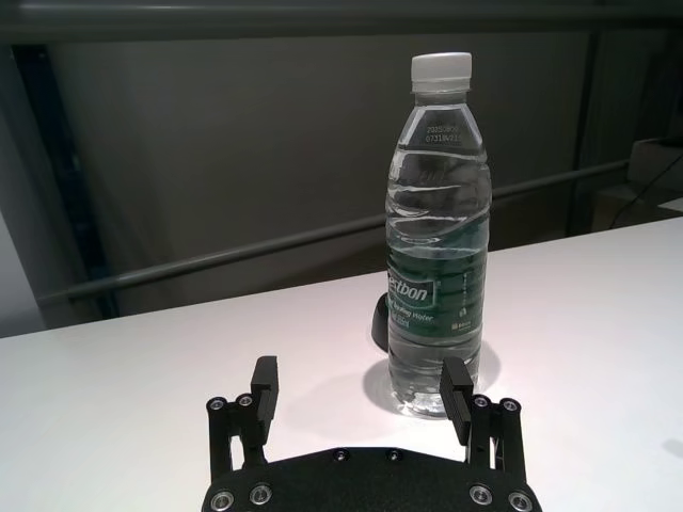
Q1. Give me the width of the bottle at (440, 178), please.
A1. Approx. 5.9cm

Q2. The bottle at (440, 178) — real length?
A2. Approx. 22.5cm

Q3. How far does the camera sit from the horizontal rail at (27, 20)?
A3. Approx. 46.6cm

